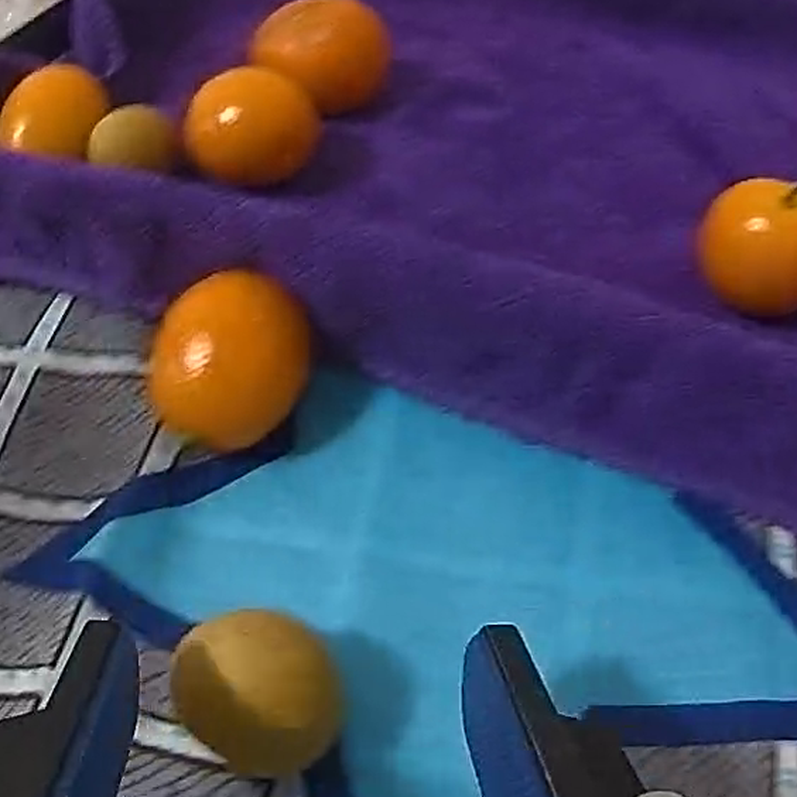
So how far is the purple towel at [522, 89] from the yellowish fruit at [255, 676]? -> 21.0 cm
In the real world, how wide is the yellowish fruit at [255, 676]? -> 2.7 cm
What's the range from the camera to the yellowish fruit at [255, 676]? -> 12.4 cm
